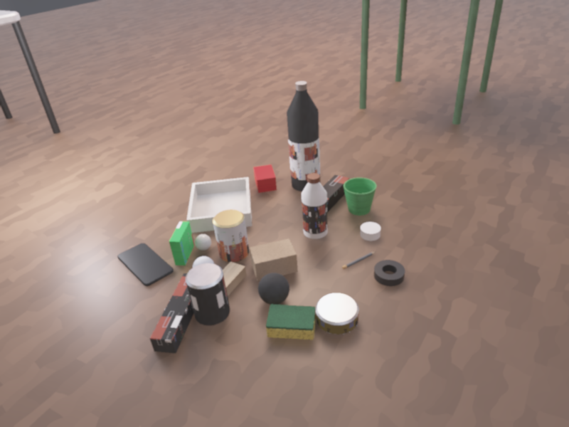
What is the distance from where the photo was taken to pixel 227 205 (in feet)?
4.196

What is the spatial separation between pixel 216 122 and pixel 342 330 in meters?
1.205

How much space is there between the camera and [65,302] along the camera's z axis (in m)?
0.992

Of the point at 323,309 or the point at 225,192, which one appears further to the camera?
the point at 225,192

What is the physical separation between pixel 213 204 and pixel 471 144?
34.92 inches

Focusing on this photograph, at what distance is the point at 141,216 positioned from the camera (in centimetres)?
126.6

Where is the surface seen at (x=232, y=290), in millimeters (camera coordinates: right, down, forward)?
(-115, 170, 988)

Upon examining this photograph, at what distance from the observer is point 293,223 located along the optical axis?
118.8 cm

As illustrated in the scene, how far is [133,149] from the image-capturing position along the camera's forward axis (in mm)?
1651

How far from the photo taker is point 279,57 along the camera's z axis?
259.0 centimetres

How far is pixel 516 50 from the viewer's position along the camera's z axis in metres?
2.380

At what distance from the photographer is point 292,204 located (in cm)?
126.4

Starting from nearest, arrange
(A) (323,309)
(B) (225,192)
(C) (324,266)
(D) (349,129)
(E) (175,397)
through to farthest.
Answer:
(E) (175,397) < (A) (323,309) < (C) (324,266) < (B) (225,192) < (D) (349,129)

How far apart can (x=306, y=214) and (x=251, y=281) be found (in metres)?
0.216

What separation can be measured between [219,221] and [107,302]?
0.304 meters

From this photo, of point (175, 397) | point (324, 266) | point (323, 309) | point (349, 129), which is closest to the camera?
point (175, 397)

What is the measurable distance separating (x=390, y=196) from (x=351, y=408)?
0.675 meters

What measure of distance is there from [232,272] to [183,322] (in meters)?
0.165

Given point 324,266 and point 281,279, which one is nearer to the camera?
point 281,279

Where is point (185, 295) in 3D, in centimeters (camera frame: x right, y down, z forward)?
(-20.7, 17.2, 92.9)

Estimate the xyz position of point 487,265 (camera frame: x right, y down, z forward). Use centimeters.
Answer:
(45.7, 11.6, 100.0)

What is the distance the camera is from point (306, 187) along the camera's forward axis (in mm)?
1069

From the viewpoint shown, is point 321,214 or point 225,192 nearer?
point 321,214
